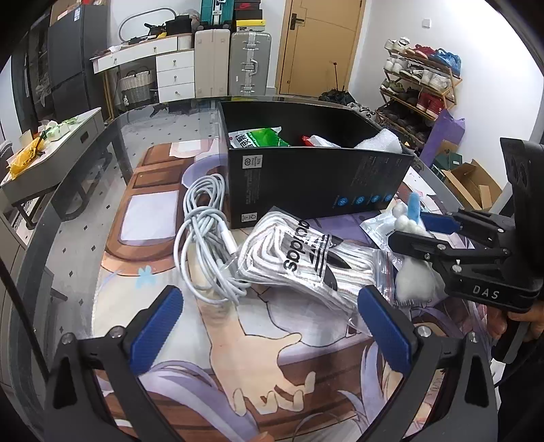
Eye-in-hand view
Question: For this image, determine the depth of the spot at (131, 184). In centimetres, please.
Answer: approximately 20.2 centimetres

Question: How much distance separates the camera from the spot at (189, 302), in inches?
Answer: approximately 5.1 inches

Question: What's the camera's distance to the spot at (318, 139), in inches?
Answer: approximately 9.4 inches

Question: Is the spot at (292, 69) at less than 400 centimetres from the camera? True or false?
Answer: true

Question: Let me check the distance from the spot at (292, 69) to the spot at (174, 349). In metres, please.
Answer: approximately 2.603 metres

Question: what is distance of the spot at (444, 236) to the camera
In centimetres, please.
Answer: approximately 20.4 centimetres

